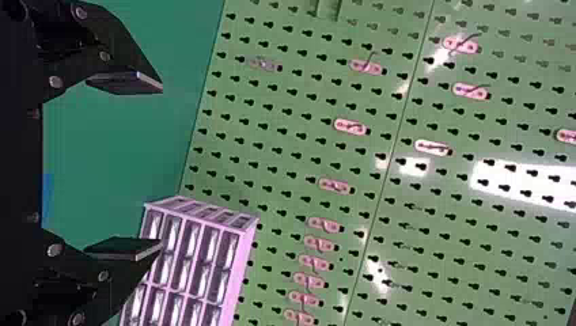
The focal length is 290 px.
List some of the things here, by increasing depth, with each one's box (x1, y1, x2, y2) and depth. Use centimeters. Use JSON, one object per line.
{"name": "pink drawer cabinet", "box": [121, 196, 258, 326], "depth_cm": 61.2}
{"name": "pink pegboard hook", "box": [556, 129, 576, 145], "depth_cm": 67.5}
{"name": "pink pegboard hook", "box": [452, 83, 489, 101], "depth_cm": 68.8}
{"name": "pink pegboard hook", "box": [443, 34, 481, 54], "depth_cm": 68.9}
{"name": "pink pegboard hook", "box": [414, 140, 454, 156], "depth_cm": 70.8}
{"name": "green metal pegboard", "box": [181, 0, 576, 326], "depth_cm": 70.8}
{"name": "pink pegboard hook", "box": [349, 52, 383, 76], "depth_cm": 71.0}
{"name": "pink pegboard hook", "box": [334, 118, 368, 136], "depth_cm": 71.7}
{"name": "pink pegboard hook", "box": [319, 178, 352, 194], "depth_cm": 73.2}
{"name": "pink pegboard hook", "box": [308, 217, 344, 234], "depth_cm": 73.3}
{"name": "pink pegboard hook", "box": [247, 56, 281, 72], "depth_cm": 73.4}
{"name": "pink pegboard hook", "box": [304, 235, 337, 253], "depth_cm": 73.6}
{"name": "pink pegboard hook", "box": [299, 254, 331, 272], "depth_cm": 74.0}
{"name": "pink pegboard hook", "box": [293, 272, 325, 289], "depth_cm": 74.5}
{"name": "pink pegboard hook", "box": [288, 291, 321, 307], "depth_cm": 74.6}

